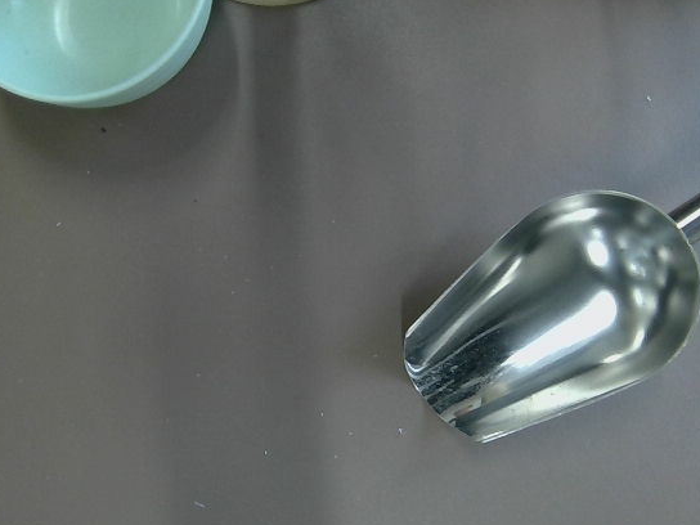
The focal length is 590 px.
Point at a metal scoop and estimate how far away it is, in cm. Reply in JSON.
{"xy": [582, 300], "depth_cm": 29.6}
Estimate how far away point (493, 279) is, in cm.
29.7
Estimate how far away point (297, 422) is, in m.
0.33
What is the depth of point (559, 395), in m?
0.30
